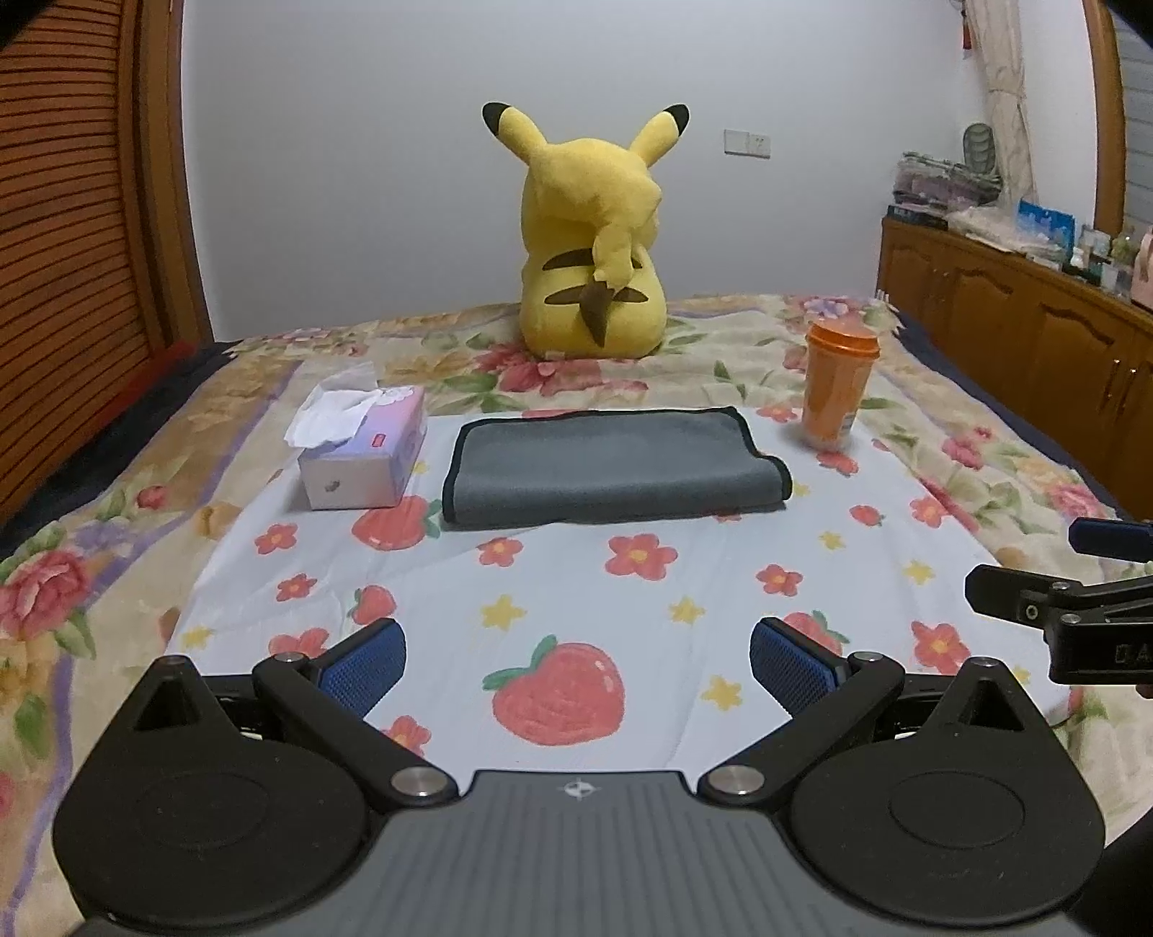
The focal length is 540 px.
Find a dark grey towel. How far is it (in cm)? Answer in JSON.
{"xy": [594, 466], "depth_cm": 48.5}
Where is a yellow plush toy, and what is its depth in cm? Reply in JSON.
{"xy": [590, 298], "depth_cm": 72.4}
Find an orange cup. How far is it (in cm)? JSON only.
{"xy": [842, 349], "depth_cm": 47.4}
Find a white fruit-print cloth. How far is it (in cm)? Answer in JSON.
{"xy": [562, 646], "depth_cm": 32.9}
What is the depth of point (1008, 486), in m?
0.513
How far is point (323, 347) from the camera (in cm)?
87.6
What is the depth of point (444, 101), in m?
1.307
